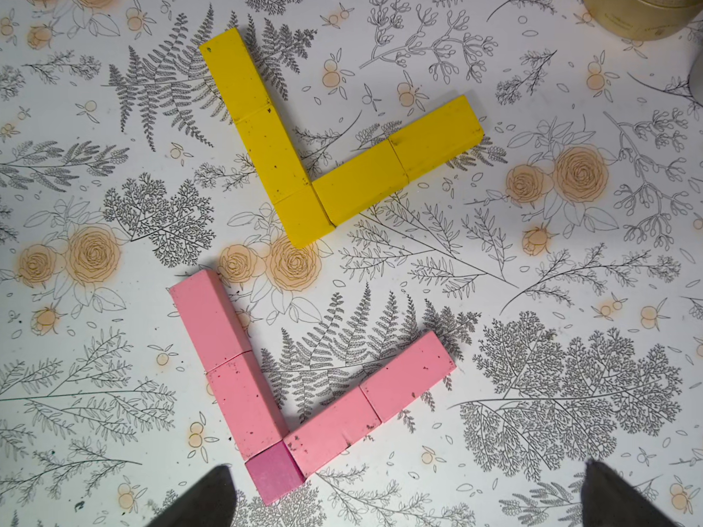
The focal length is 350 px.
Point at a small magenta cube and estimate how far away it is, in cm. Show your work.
Location: (275, 475)
Endpoints: (255, 485), (294, 460)
Size in pixels = sqrt((294 - 255)**2 + (485 - 460)**2) = 46 px
Physical size ~ 3.0 cm
Distance from the camera = focal length * physical size / size in pixels = 350 * 3.0 / 46 = 22.8 cm
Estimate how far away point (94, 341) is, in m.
0.256
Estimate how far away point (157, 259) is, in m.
0.259
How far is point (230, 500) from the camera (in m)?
0.096
